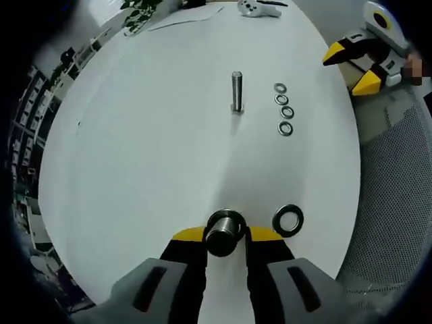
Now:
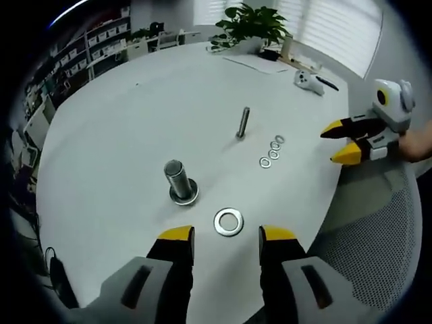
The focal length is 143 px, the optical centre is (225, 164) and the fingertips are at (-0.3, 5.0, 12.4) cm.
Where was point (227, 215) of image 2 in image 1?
[286, 213]
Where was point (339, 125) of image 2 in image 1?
[341, 49]
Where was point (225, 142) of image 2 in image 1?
[227, 122]
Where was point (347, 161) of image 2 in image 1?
[367, 91]
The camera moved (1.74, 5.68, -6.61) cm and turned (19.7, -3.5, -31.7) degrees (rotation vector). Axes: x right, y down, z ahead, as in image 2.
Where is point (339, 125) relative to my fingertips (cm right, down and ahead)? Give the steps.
In image 1: (341, 49)
Lens distortion: large, but it has little effect on this depth
Without the rotation = (341, 49) rotated by (-19.7, 3.5, 31.7) degrees = (370, 178)
Shift in y = 178 − 125 = 53 px
Pixels from centre = 178 − 164 = 14 px
Depth = (focal length × move down − pixels from centre × move ahead) / shift = (143 × 5.68 − 14 × (-6.61)) / 53 = (812.24 − (-92.54)) / 53 = 904.78 / 53 = 17.1 cm
Right of the camera ≈ 18.5 cm
Down from the camera ≈ -6.2 cm
From the fingertips = (right, down, depth) − fingertips = (18.5, -6.2, 17.1) − (-0.3, 5.0, 12.4) = (18.8, -11.2, 4.7) cm
Is that point where the fingertips would close? no
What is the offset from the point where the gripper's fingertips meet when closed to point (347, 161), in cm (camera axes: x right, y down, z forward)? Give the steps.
In image 1: (367, 91)
Lens distortion: too large to triangulate
Estimated depth ≈ 14.6 cm
Right of the camera ≈ 17.3 cm
Down from the camera ≈ -0.4 cm
From the fingertips = (right, down, depth) − fingertips = (17.3, -0.4, 14.6) − (-0.3, 5.0, 12.4) = (17.6, -5.4, 2.2) cm
Is that point where the fingertips would close? no
